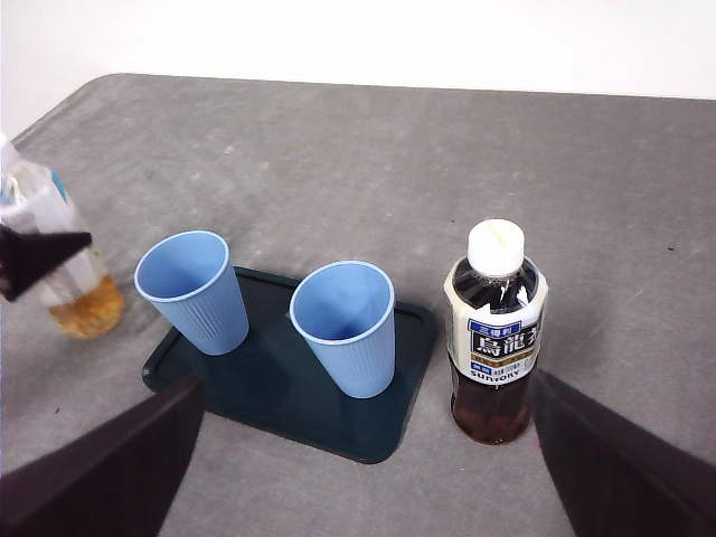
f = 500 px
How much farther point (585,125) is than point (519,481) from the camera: 0.278 meters.
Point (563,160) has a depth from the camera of 0.629 meters.
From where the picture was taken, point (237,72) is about 0.891 meters away.
